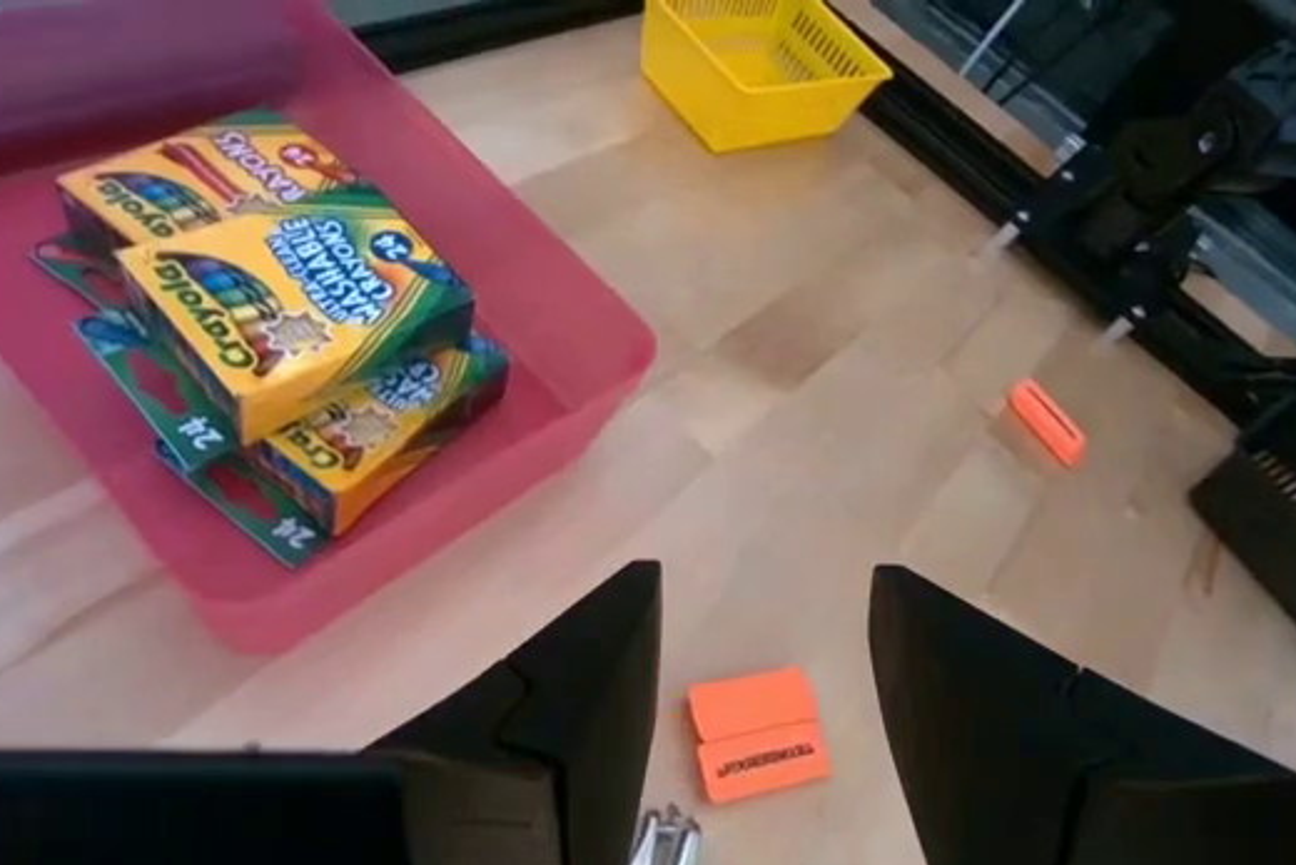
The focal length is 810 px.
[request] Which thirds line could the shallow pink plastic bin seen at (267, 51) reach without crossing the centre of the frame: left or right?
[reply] left
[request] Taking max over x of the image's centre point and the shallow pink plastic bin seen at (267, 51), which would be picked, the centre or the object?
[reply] the centre
